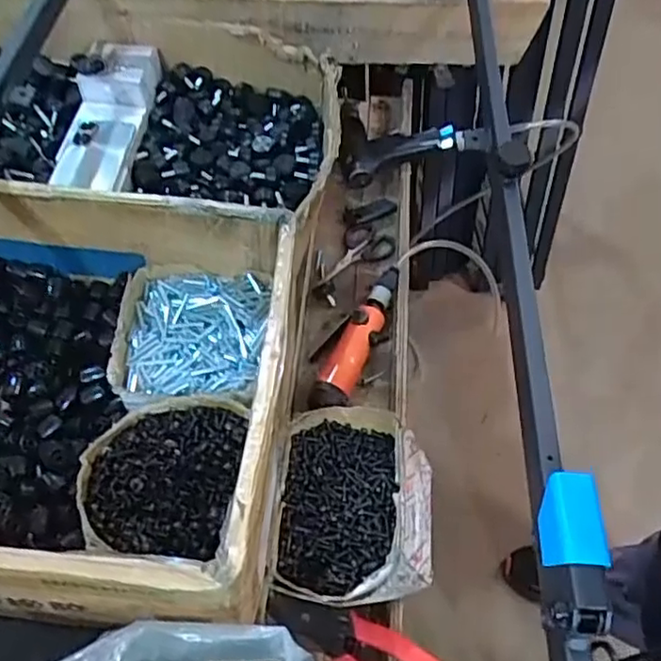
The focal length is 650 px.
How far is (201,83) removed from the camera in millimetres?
896

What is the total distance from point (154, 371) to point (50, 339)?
13.4cm

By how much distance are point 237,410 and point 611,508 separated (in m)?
1.441

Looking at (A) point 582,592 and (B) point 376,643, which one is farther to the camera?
(B) point 376,643

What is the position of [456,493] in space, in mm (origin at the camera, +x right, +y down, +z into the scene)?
(264, 343, 1370)

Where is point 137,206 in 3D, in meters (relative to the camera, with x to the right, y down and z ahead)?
(-0.183, -0.117, 0.618)

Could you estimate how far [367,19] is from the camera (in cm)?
90.2

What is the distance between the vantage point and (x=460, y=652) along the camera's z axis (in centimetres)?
116.7

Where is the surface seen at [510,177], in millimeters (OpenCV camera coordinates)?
(160, -136, 581)

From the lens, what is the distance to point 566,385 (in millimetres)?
1673

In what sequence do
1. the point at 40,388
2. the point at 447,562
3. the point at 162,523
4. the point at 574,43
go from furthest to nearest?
the point at 447,562, the point at 574,43, the point at 40,388, the point at 162,523

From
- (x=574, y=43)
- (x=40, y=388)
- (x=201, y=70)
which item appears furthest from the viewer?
(x=574, y=43)

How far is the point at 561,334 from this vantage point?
5.452 ft

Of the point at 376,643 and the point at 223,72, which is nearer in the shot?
the point at 376,643

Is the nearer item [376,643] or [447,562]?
[376,643]

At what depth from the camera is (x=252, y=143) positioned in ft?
2.753

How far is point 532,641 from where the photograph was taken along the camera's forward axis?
3.896 ft

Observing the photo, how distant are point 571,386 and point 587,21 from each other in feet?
3.032

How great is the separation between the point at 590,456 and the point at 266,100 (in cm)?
129.6

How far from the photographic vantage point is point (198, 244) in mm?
656

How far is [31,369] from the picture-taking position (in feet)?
2.185

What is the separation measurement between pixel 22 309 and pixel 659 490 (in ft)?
5.254

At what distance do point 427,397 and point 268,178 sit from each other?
824 mm
